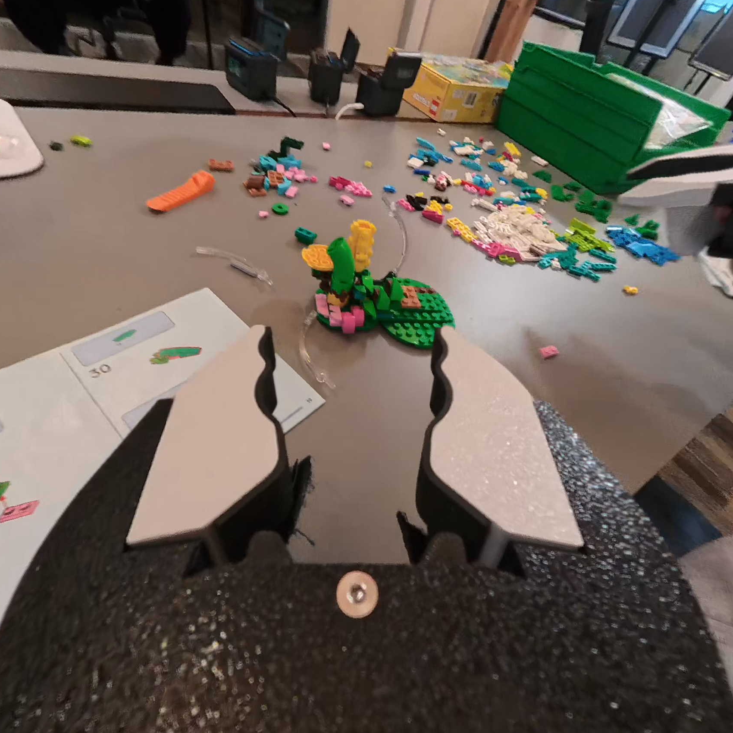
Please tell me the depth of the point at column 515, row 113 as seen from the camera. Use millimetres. 638 mm.
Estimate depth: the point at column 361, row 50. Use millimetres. 3572 mm.
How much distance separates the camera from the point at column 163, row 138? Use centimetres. 36.6 cm.
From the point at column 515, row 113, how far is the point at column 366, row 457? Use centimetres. 73.5 cm.
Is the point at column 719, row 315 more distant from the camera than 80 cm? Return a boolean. False
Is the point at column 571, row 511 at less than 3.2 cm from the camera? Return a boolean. False
